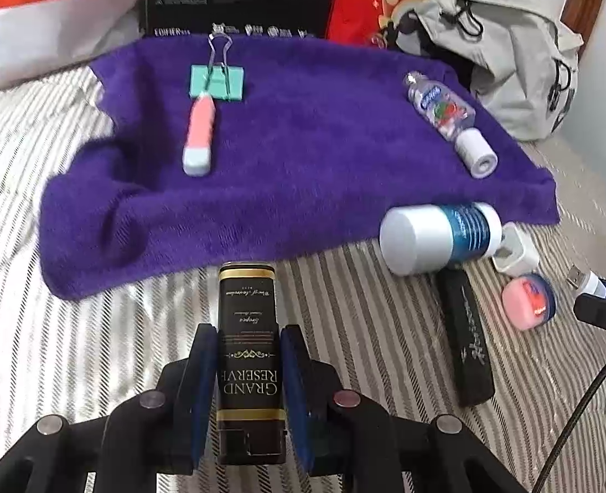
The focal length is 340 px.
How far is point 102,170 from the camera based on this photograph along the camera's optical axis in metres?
0.133

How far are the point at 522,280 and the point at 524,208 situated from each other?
75 mm

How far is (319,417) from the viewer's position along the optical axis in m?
0.075

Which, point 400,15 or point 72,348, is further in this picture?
point 400,15

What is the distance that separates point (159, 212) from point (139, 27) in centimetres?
29.6

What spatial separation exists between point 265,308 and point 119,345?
0.226 ft

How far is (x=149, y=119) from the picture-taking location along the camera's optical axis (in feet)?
0.634

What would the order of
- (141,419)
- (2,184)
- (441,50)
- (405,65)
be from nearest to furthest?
(141,419), (2,184), (405,65), (441,50)

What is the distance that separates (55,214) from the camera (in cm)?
11.2

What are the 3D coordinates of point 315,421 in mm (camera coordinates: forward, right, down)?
(74, 4, 42)

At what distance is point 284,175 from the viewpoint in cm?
20.6

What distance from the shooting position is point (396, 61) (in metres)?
0.318

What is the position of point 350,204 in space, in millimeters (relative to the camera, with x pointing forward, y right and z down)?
(165, 24, -21)

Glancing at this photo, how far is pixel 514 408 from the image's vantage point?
0.151 meters

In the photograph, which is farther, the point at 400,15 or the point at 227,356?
the point at 400,15

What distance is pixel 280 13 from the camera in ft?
1.047

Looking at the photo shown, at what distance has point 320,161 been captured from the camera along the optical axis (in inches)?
8.75

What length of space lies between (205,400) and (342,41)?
40.2cm

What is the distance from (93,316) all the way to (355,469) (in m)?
0.132

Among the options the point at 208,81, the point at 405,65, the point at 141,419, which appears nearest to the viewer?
the point at 141,419

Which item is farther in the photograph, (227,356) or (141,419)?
(227,356)

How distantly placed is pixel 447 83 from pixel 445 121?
89mm

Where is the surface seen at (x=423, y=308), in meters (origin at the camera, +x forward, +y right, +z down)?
(0.177, 0.067, 0.034)
